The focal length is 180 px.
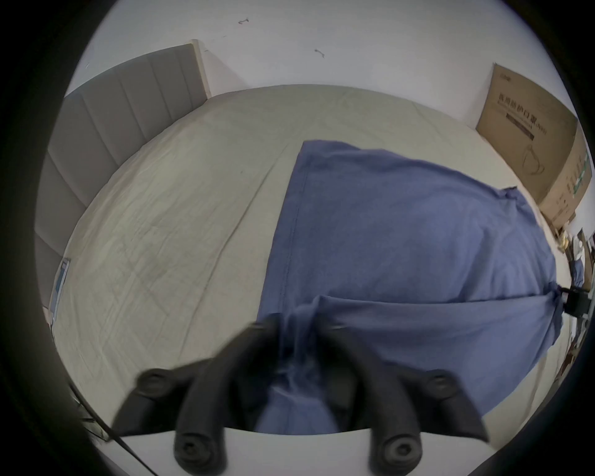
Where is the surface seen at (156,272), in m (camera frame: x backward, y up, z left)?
(-0.155, -0.038, 0.161)

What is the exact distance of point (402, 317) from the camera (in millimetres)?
135

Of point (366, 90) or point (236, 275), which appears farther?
point (366, 90)

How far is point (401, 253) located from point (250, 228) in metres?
0.163

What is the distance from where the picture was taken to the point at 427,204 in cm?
19.8

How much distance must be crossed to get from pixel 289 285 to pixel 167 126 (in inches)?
30.84

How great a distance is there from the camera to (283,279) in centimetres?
15.5

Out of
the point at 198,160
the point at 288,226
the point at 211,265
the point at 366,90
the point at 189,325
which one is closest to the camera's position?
the point at 189,325

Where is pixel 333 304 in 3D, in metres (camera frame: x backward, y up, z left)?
(-0.146, -0.058, -0.031)

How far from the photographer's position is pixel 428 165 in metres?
0.227

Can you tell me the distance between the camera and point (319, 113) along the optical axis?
13.91 inches

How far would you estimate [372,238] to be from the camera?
0.180 m

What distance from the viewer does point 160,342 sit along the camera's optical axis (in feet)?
0.379

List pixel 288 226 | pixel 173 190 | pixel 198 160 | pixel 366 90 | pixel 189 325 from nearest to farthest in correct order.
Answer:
pixel 189 325
pixel 288 226
pixel 173 190
pixel 198 160
pixel 366 90

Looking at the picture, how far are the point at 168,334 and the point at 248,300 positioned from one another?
3.61 inches

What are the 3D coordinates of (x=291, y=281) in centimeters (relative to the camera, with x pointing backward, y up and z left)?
(-15.6, -3.9, 0.6)

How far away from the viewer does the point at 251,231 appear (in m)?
0.178

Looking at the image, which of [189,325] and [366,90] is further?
[366,90]

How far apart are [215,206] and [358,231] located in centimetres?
17.2

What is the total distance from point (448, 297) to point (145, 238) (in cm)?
37.8

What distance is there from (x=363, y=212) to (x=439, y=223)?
4.30 inches

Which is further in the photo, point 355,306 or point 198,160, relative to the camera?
point 198,160

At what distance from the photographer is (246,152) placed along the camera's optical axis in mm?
262
